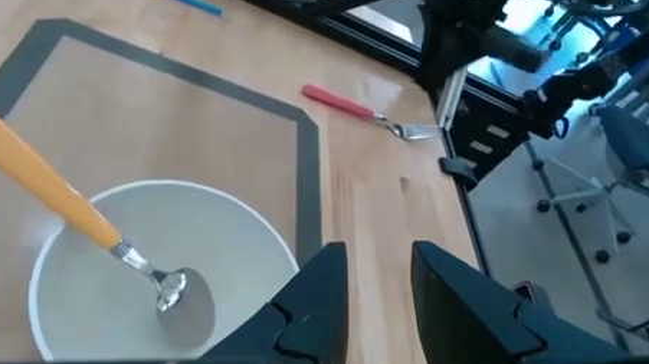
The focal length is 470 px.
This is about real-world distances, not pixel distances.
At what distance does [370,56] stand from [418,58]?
9.8 cm

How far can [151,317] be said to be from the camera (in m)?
0.314

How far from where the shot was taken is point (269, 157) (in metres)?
0.470

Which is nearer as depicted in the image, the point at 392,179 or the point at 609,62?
the point at 392,179

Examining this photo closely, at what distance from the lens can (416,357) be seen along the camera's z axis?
1.301ft

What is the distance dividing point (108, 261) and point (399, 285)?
25.6 cm

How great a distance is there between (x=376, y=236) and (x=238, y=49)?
0.932 feet

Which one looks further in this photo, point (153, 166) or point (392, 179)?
point (392, 179)

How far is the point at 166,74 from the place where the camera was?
0.477 metres

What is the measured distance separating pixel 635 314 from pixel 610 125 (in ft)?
3.123

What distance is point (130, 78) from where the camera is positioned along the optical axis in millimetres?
449

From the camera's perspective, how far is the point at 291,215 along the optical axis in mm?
433

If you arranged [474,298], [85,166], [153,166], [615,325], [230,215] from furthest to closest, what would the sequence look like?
[615,325] > [153,166] > [85,166] > [230,215] > [474,298]

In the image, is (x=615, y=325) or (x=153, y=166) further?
(x=615, y=325)

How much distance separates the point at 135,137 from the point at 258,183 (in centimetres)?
11.4

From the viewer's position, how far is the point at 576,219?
2.590 metres

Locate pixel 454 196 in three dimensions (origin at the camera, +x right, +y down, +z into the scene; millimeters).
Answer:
(163, 18, 584)

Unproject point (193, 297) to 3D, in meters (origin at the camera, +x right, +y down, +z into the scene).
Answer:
(-0.086, 0.076, 0.310)

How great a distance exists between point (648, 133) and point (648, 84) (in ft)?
2.641

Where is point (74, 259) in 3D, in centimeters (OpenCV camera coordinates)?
(-14.4, 4.5, 27.0)

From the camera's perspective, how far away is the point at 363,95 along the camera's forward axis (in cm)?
63.5

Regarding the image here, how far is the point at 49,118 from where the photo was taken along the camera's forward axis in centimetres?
37.8

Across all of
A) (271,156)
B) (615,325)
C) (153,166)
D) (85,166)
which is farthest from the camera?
(615,325)
